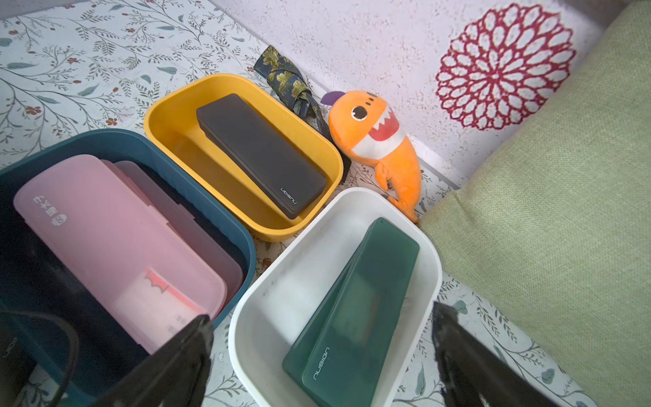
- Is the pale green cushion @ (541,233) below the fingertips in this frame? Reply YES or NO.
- NO.
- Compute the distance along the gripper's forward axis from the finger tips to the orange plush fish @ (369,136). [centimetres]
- Estimated 29.3 cm.
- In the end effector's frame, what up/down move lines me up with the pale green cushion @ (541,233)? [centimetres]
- It's 6.3 cm down.
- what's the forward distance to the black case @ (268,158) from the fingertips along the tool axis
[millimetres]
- Roughly 237 mm ahead of the tips.
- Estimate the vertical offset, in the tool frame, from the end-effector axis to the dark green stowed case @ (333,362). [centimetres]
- It's 14.6 cm down.
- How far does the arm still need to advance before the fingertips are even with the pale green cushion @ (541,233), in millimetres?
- About 158 mm along the axis.
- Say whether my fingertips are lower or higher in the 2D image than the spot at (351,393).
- The fingertips are higher in the 2D image.
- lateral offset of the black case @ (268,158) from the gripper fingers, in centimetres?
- 7.7 cm to the left, more or less.
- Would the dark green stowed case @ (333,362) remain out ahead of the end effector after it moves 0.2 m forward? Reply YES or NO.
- NO
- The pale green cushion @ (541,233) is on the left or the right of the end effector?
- Right, I think.
